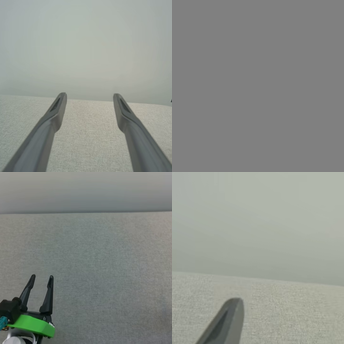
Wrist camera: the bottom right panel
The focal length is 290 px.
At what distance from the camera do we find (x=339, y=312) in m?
0.384

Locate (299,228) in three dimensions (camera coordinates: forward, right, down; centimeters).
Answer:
(66.6, 9.6, -6.8)

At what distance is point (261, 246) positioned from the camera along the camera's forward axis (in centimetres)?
68.4

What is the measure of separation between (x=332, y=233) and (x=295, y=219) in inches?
3.79

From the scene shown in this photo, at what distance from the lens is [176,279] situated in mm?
420

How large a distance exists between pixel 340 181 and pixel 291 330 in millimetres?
412

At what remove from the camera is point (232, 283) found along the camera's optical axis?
0.426 meters

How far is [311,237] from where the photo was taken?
676 mm

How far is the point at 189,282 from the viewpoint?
0.417 metres

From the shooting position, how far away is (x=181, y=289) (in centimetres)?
39.2

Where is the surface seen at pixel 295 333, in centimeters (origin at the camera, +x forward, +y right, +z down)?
(32.3, 4.4, 8.8)

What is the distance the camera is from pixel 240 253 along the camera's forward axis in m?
0.694

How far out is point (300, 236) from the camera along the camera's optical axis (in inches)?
26.56

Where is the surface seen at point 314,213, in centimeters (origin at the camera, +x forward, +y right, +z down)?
(65.0, 12.8, -10.1)

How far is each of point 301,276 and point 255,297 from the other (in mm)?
343

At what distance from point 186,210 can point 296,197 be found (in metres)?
0.241
